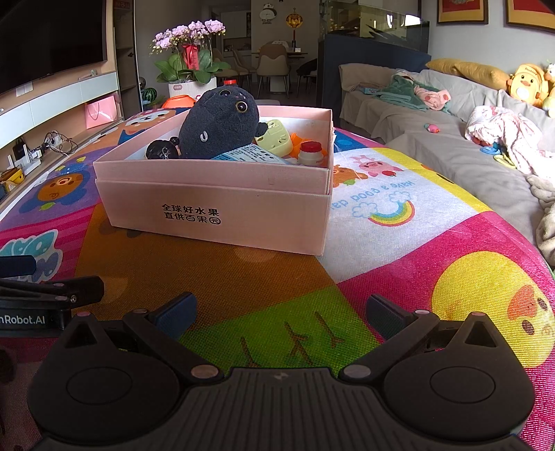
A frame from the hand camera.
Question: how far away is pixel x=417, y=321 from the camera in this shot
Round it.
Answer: 8 cm

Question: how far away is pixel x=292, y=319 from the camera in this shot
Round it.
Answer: 15 cm

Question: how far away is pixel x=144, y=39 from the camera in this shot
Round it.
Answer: 212 cm

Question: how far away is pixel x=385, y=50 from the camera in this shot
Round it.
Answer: 160 cm

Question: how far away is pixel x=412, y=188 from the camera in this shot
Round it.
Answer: 26 cm

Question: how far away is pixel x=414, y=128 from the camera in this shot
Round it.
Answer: 88 cm

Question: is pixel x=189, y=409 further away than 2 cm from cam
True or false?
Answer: true

